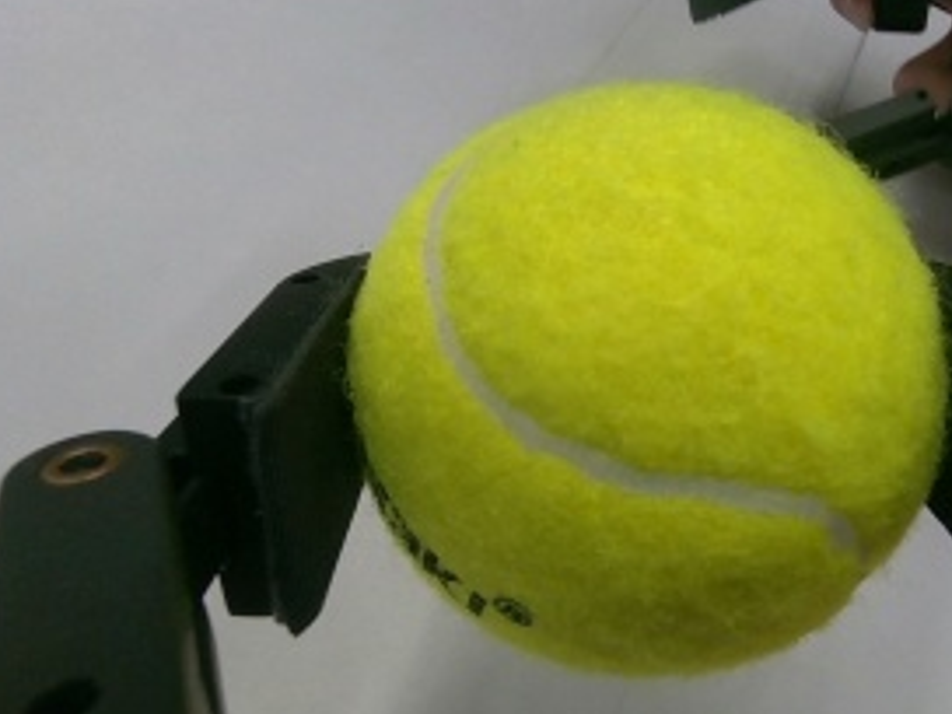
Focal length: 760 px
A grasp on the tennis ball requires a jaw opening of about 7 cm.
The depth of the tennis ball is 7 cm.
